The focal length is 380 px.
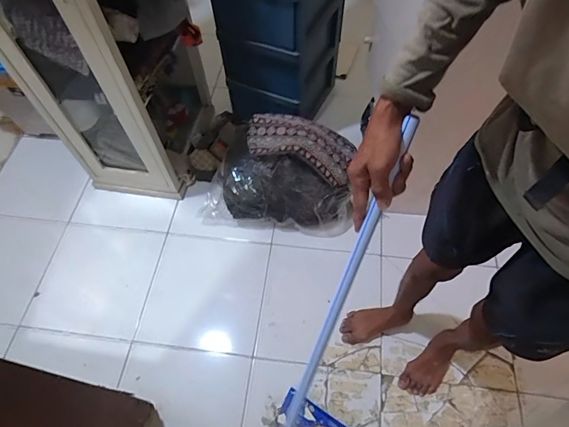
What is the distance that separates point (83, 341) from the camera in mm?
1227

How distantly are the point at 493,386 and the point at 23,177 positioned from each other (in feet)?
6.181

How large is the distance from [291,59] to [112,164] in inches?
29.77

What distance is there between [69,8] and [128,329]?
0.969 metres

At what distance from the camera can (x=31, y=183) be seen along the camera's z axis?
1.560 m

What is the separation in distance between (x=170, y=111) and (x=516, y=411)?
158.8 centimetres

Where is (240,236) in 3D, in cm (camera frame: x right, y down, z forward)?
(-16.4, 8.7, 141.6)

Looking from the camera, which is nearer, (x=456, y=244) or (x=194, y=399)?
(x=456, y=244)

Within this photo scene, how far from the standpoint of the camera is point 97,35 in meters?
0.947

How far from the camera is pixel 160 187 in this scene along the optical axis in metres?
1.465

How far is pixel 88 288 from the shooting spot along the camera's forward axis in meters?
1.426

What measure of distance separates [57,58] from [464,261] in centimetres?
114.4

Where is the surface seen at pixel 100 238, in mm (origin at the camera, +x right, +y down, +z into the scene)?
(-713, 98, 1462)

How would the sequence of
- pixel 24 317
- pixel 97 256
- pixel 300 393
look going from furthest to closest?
1. pixel 97 256
2. pixel 24 317
3. pixel 300 393

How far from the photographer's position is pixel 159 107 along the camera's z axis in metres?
1.492

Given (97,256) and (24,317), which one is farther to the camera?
(97,256)

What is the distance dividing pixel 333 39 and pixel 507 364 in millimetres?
1319

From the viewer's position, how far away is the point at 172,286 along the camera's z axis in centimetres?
133.9

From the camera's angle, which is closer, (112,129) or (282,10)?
(282,10)

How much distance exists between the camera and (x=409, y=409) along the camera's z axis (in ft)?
3.614

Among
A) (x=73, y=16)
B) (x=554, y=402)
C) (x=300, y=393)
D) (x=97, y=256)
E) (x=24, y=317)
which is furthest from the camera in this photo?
(x=97, y=256)

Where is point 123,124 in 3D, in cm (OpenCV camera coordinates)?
(-52.3, -28.8, 122.4)

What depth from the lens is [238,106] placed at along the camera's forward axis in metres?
1.571
